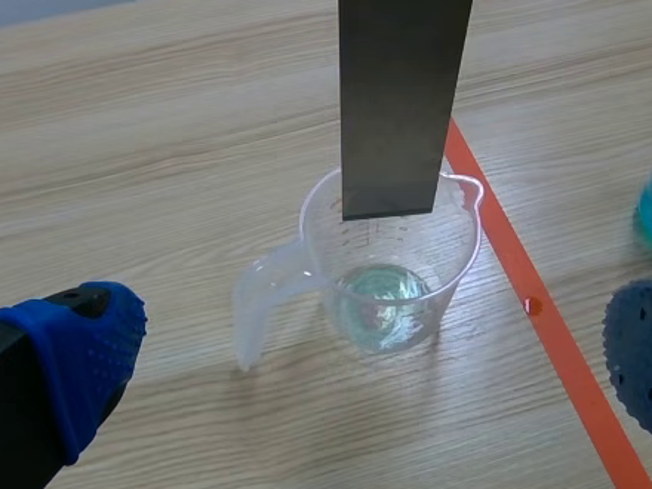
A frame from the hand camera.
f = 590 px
Operator: which is nearer, the spot at pixel (624, 153) or the spot at pixel (102, 455)
Tell me briefly.
Robot: Looks like the spot at pixel (102, 455).
Operator: Is the spot at pixel (503, 37) nearer to the camera than the spot at pixel (421, 88), or the other way round? Answer in a sentence.
Robot: That's the spot at pixel (421, 88).
Operator: is the spot at pixel (489, 457) nearer to camera compared to the spot at pixel (420, 246)
Robot: Yes
Operator: Based on this photo, what's the distance between the spot at pixel (624, 153) and the spot at pixel (489, 457) in cm? Tell me briefly.
Robot: Straight line: 25.8 centimeters.
Operator: How far from the camera would you say the spot at pixel (80, 191) is in cm? Answer in a sentence.
Robot: The depth is 43.7 centimeters.
Operator: Say how far the spot at pixel (420, 246) is from the spot at pixel (102, 455). In cm, please. Answer in a sentence.
Robot: It comes to 22.4 centimeters.
Operator: For the log: distance between the spot at pixel (503, 37) and the spot at pixel (421, 88) in cm? Tell me briefly.
Robot: About 37.8 centimeters apart.
